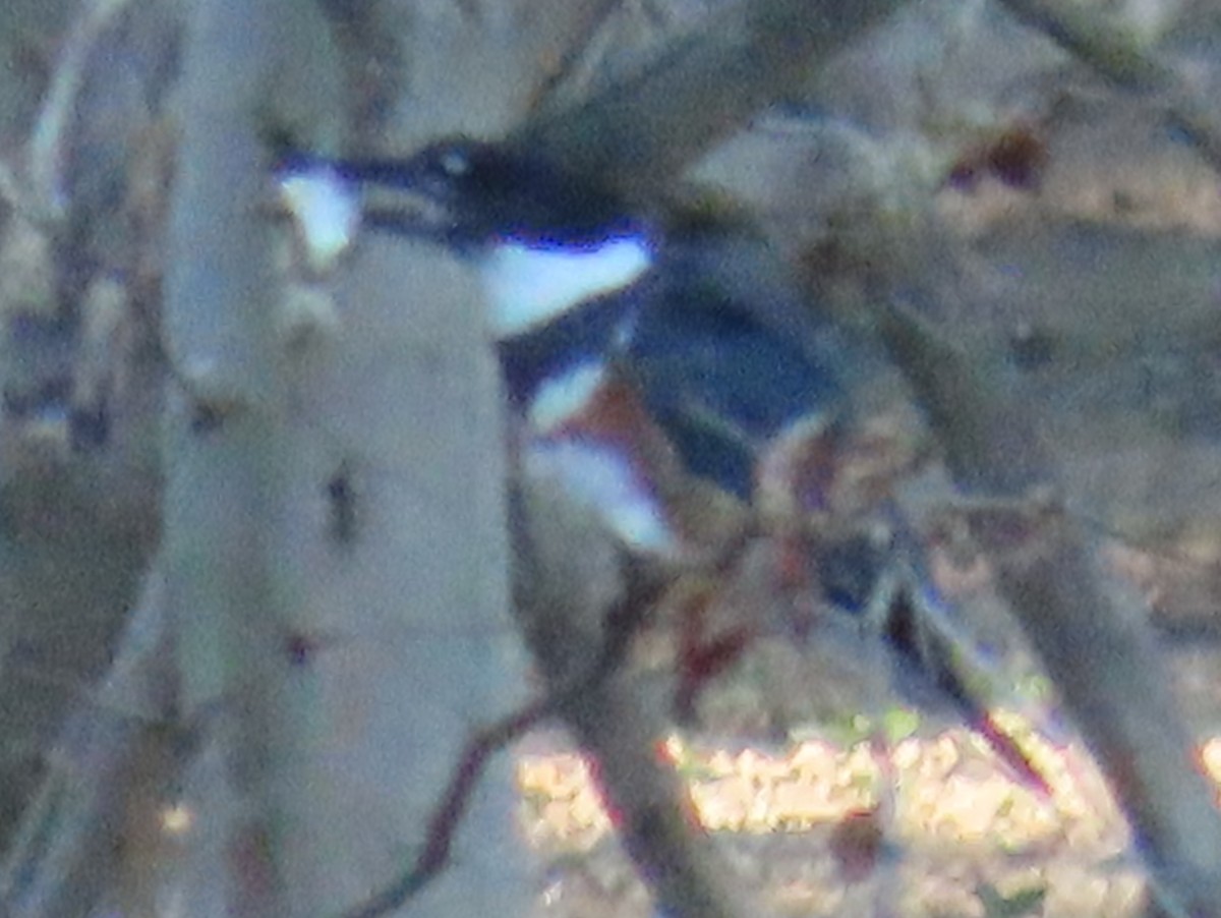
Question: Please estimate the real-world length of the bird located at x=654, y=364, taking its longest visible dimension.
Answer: Approx. 30.0 centimeters

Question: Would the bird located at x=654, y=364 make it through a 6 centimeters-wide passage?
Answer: Nope

